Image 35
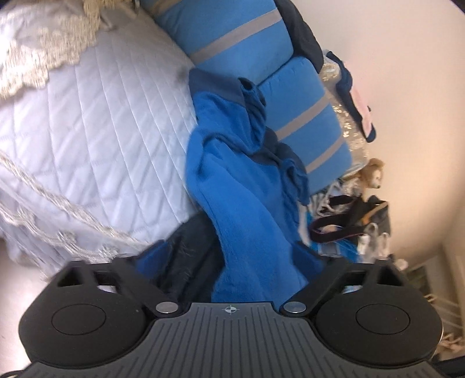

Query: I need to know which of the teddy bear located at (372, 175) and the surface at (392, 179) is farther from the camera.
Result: The surface at (392, 179).
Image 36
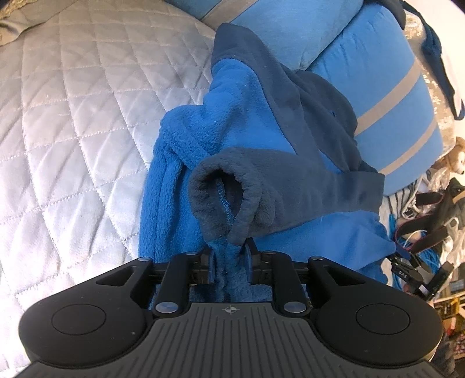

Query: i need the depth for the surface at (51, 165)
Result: Roughly 10.1 cm.
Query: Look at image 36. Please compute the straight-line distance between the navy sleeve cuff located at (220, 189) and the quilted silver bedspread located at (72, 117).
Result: Roughly 12.3 cm.
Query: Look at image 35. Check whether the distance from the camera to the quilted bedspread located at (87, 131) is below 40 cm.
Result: Yes.
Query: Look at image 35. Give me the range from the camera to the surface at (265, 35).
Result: Roughly 46.8 cm.
